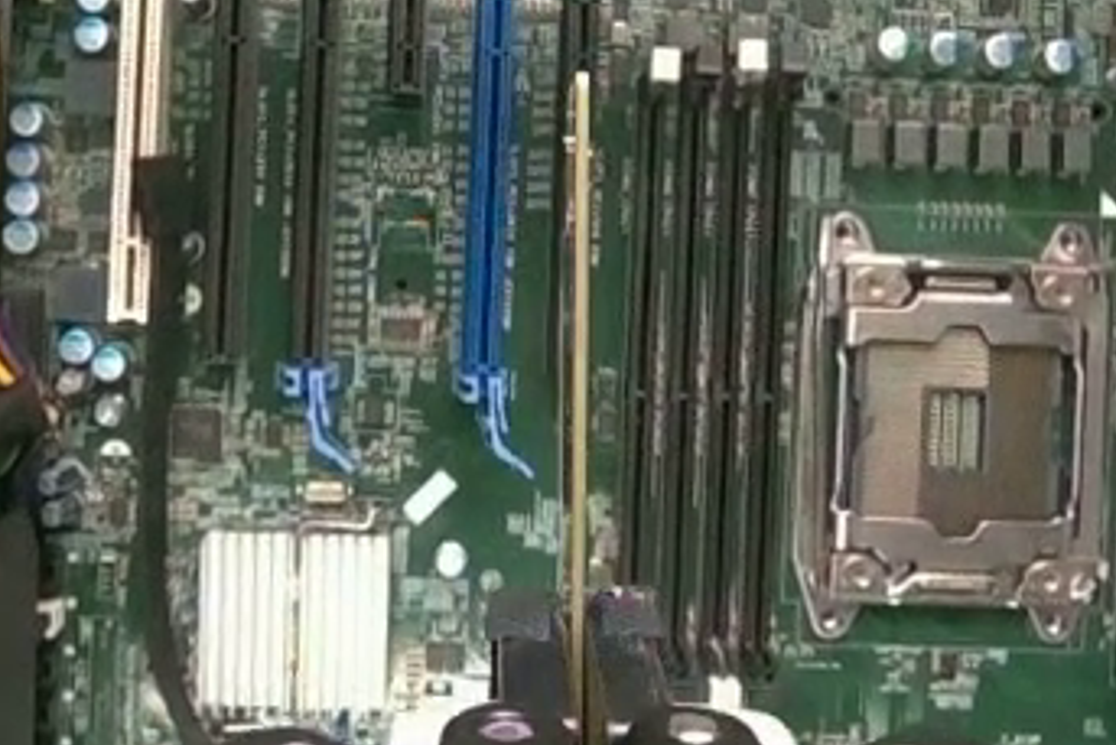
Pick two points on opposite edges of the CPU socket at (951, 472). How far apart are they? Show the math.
Physical size: about 8.4 cm
Edges: (948, 606), (956, 258)
Size in the image = sqrt((956 - 948)^2 + (606 - 258)^2) = 348 px
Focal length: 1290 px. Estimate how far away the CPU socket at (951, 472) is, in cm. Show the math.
Depth = focal length * physical size / size in the image = 1290 * 8.4 / 348 = 31.1 cm
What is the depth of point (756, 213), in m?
0.310
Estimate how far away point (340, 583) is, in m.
0.301
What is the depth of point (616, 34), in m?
0.309
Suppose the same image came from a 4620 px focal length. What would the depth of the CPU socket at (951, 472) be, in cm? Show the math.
Depth = focal length * physical size / size in the image = 4620 * 8.4 / 348 = 111.5 cm
